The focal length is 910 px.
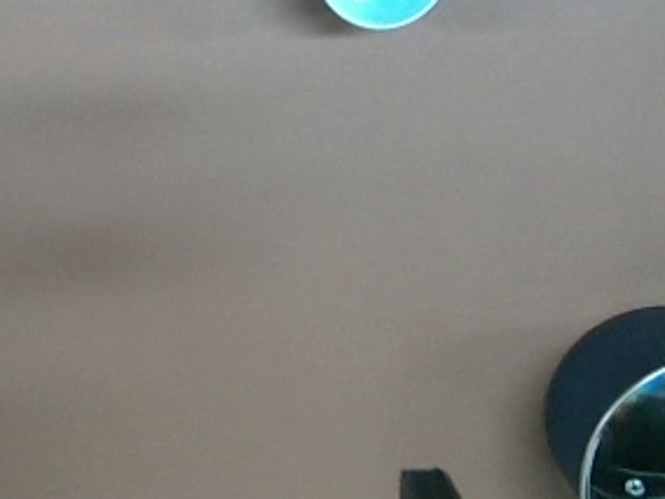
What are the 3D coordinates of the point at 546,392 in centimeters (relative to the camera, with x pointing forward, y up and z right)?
(68.7, -10.0, 14.9)

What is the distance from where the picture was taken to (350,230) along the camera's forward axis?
2.070 feet

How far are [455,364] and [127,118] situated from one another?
28.9 centimetres

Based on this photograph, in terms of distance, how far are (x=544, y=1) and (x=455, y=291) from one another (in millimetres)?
204

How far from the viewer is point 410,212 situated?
2.072 ft

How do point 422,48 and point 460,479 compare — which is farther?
point 460,479

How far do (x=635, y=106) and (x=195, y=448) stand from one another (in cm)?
38.6

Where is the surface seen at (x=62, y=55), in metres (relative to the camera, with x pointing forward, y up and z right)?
(0.569, 0.127, -0.177)

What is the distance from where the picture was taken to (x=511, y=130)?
62.1 cm

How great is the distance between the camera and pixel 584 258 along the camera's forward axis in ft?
2.154

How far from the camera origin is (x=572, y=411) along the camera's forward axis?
644mm

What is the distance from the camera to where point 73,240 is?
2.002 ft

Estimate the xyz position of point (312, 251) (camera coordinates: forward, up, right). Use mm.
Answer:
(633, -1, -15)

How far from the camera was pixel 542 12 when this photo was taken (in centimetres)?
59.8

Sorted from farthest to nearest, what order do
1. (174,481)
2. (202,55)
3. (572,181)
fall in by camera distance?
(174,481) → (572,181) → (202,55)

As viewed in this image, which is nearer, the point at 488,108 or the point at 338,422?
the point at 488,108

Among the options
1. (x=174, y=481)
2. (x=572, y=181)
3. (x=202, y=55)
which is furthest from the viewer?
(x=174, y=481)

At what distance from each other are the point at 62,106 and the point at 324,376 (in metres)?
0.265

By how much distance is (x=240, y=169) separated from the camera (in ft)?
1.995

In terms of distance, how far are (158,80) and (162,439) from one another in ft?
0.862

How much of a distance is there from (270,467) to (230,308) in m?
0.128

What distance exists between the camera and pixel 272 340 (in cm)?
65.1
